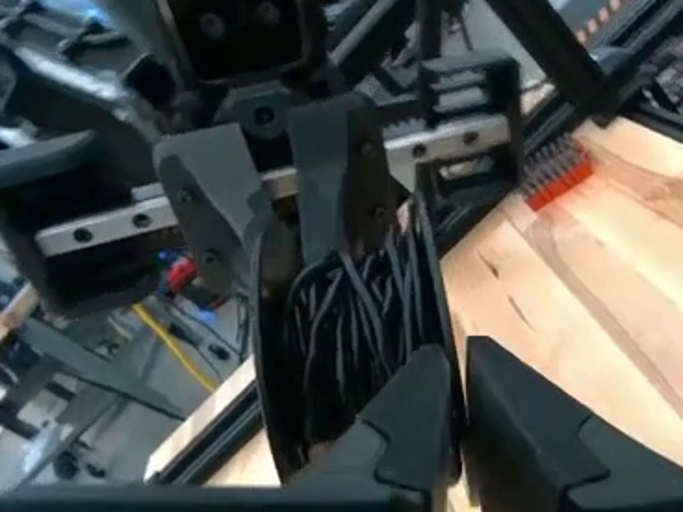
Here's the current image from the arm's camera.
Prompt: Checking: how far is the spot at pixel (219, 195) from the spot at pixel (578, 475)?
A) 15.2cm B) 27.2cm C) 4.8cm D) 8.5cm
Response: A) 15.2cm

Prompt: How far does the spot at pixel (561, 360) lie from the point of view of this shot?
A) 13.9cm B) 24.0cm C) 41.4cm D) 8.1cm
Response: C) 41.4cm

Prompt: Pick the nearer of the spot at pixel (103, 466) and the spot at pixel (219, 195).
A) the spot at pixel (103, 466) B) the spot at pixel (219, 195)
Response: B) the spot at pixel (219, 195)

Prompt: Give me the direct distance from the spot at pixel (431, 397) to the spot at pixel (607, 451).
A) 0.7cm B) 1.3cm C) 0.4cm D) 2.3cm
Response: D) 2.3cm

Prompt: Tell me the distance from the camera to the spot at pixel (494, 473).
A) 8.6cm B) 5.8cm
Response: A) 8.6cm

Prompt: Camera-to-spot at pixel (578, 475) range?
A) 6.0cm B) 11.7cm C) 45.3cm D) 23.1cm
Response: A) 6.0cm

